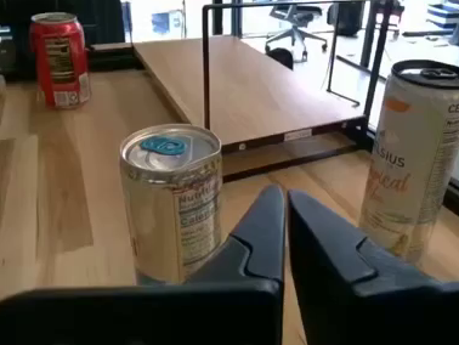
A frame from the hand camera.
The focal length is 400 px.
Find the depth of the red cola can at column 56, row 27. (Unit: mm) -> About 495 mm.
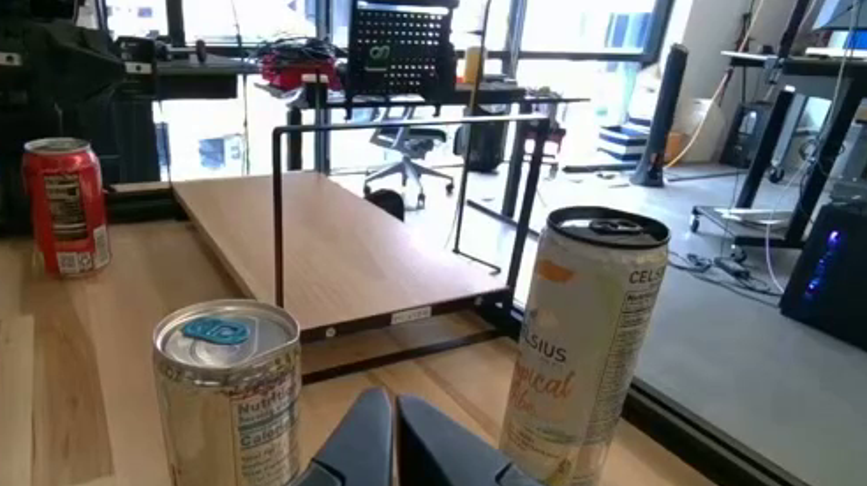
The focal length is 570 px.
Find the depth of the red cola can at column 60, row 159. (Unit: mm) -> About 495 mm.
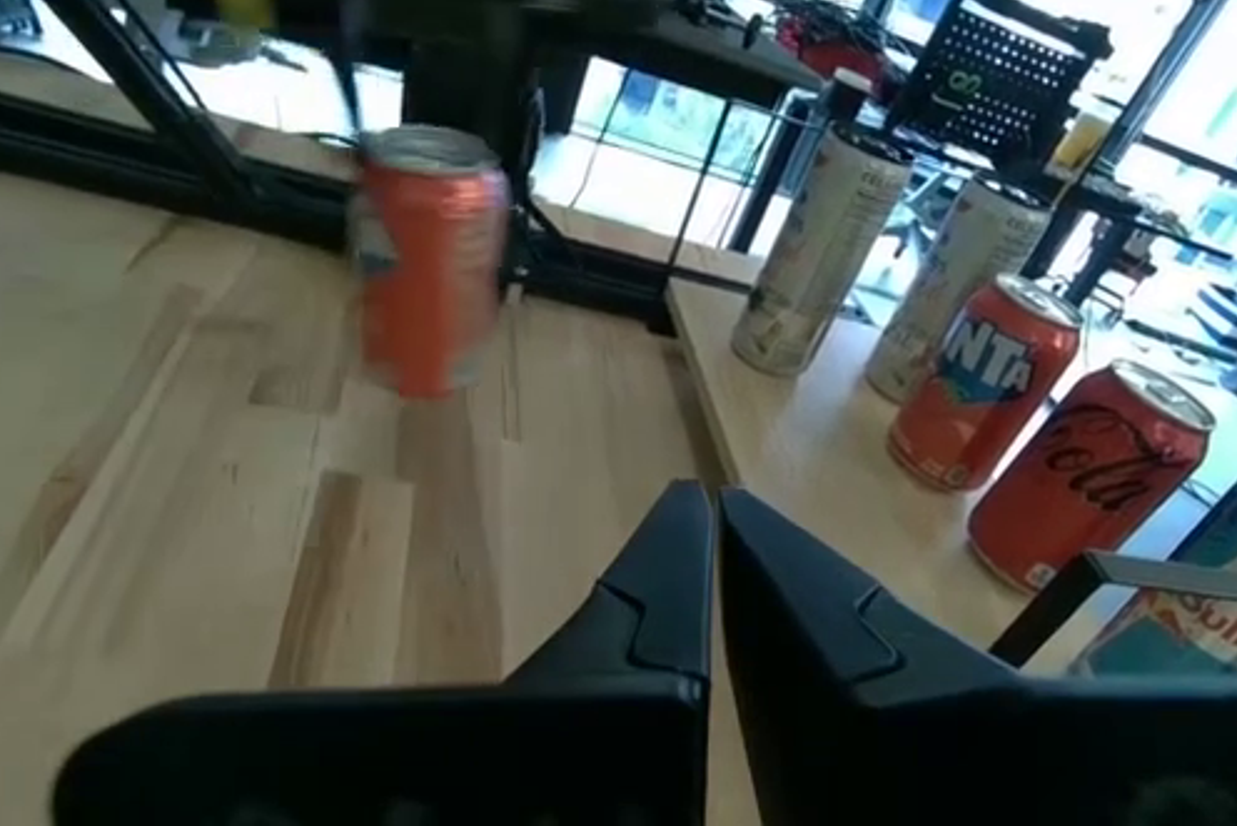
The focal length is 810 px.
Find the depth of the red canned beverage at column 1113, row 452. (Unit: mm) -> About 376 mm.
